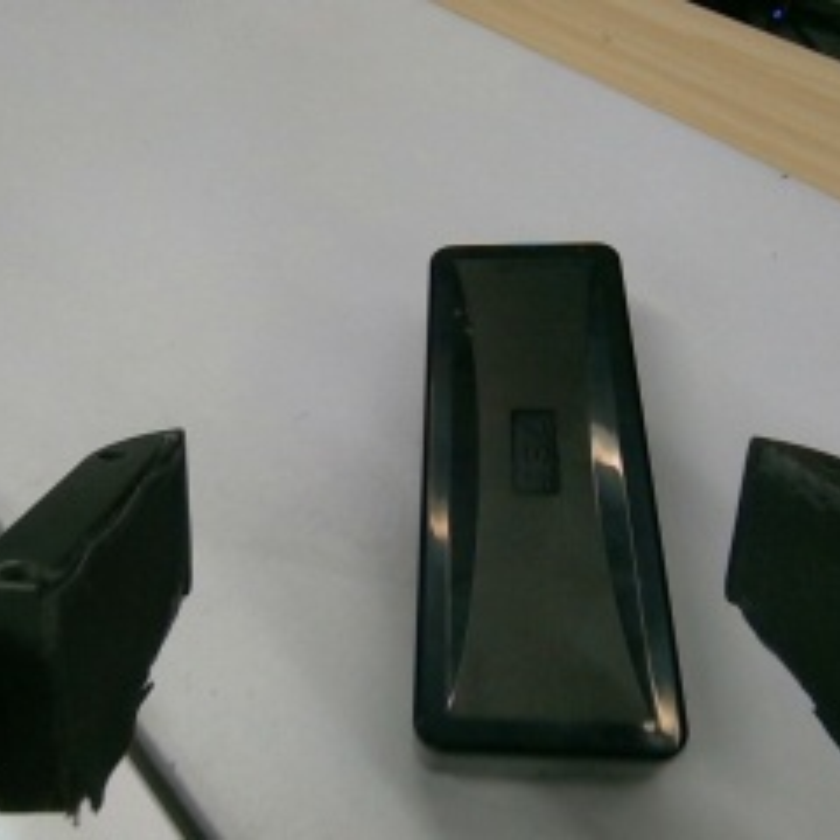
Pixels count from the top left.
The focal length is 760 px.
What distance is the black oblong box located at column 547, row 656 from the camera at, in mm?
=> 143
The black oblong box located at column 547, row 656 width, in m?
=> 0.047
